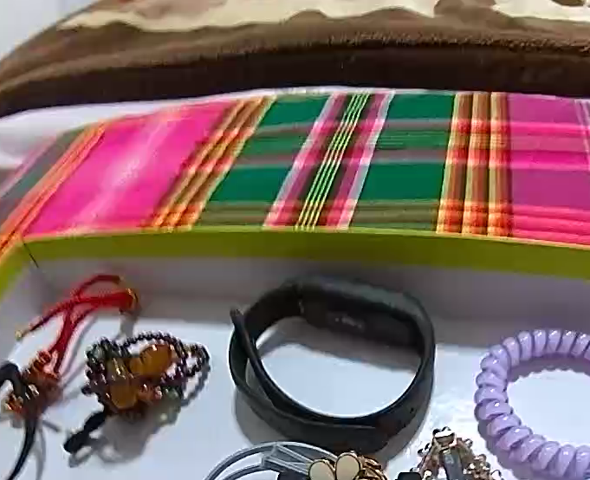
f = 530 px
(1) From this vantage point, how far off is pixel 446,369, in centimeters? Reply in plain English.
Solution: Estimated at 15.4 cm.
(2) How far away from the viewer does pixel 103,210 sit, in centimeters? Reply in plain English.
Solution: Roughly 28.8 cm from the viewpoint.
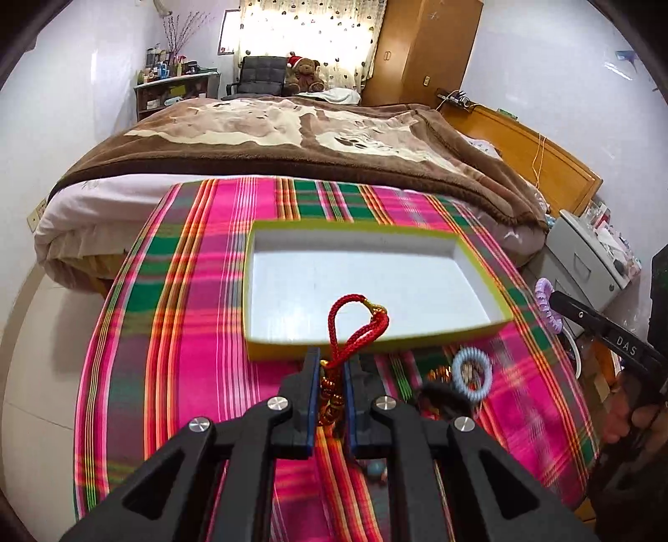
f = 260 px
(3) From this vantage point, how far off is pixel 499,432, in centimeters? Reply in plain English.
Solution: Estimated at 17.5 cm.
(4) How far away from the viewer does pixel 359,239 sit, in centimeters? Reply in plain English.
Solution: Roughly 30.5 cm from the viewpoint.
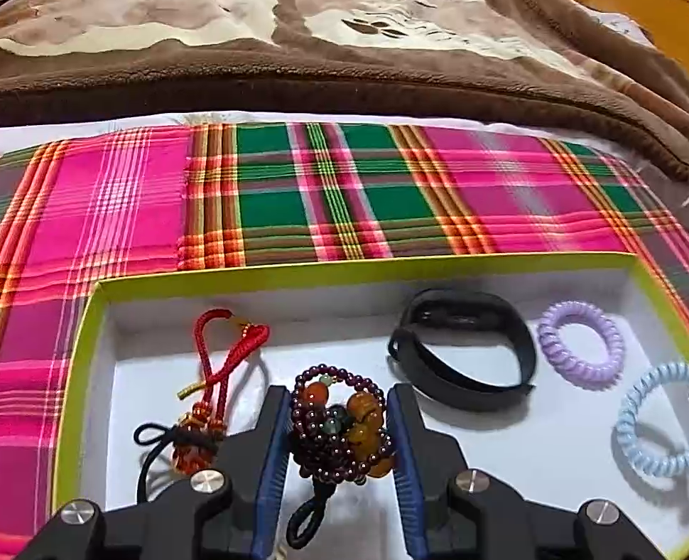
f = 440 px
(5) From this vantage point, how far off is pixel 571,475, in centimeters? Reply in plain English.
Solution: Estimated at 15.5 cm.
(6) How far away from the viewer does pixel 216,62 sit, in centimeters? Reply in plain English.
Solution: Roughly 39.4 cm from the viewpoint.
